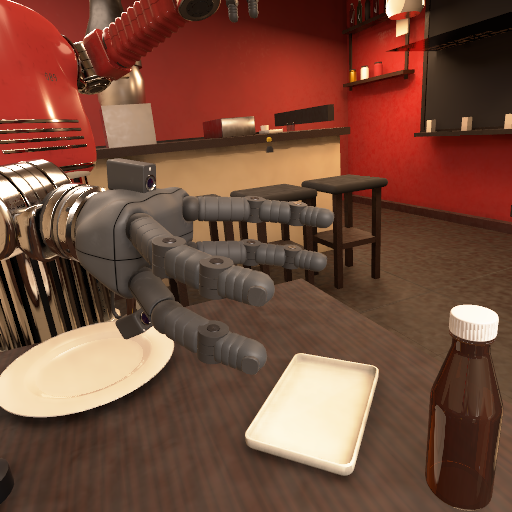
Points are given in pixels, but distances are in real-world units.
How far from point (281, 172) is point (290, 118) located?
965 millimetres

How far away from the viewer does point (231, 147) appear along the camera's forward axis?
2.932 metres

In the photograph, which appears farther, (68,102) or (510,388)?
(510,388)

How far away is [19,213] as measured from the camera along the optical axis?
279mm

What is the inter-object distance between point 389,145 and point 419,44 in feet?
4.920

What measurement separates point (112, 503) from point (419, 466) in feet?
1.004

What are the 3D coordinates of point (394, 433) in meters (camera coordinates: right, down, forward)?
(0.155, 0.198, 0.432)

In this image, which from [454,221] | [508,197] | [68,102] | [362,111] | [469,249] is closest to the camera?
[68,102]

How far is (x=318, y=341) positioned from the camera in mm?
630

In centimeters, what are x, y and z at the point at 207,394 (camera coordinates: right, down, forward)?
(-6.6, 18.8, 52.5)

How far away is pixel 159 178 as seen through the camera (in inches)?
109.46

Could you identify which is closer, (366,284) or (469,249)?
(366,284)

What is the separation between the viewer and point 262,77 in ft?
15.932

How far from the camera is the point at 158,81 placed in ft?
14.428

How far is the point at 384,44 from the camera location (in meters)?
4.591

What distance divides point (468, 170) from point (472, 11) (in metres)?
1.411

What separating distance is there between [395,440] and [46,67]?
930 millimetres

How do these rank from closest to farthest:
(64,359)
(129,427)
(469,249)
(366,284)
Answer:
(129,427)
(64,359)
(366,284)
(469,249)

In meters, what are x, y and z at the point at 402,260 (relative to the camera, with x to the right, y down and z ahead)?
(1.182, 0.036, 3.120)

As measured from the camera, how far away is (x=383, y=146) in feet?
16.197

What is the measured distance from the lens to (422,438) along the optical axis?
0.422m

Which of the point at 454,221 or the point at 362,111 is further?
the point at 362,111

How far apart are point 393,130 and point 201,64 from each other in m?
2.434
